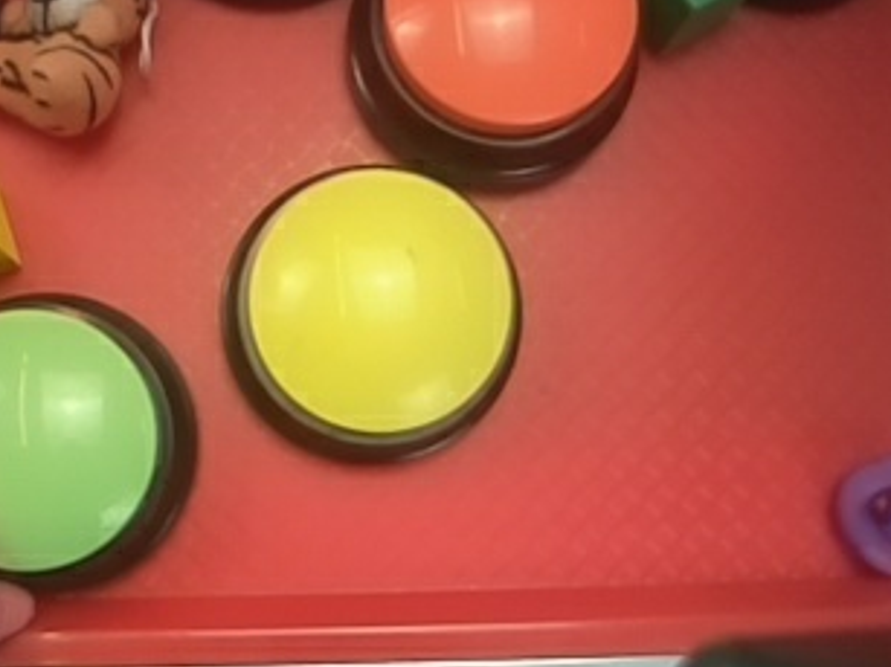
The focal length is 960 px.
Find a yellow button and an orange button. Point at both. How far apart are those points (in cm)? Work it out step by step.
Yellow button: at (381, 300), depth ~ 25.4 cm
Orange button: at (503, 13), depth ~ 25.7 cm
Offset across the image ~ 8.6 cm
Depth offset = 25.7 - 25.4 = 0.3 cm
Total distance = sqrt(offset across the image**2 + depth offset**2) = sqrt(8.6**2 + 0.3**2) = 8.6 cm
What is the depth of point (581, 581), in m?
0.284
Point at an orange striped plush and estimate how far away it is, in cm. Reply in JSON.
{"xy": [56, 44], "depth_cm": 26.0}
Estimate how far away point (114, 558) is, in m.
0.261
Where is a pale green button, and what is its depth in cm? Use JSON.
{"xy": [33, 427], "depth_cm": 25.0}
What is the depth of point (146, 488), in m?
0.255
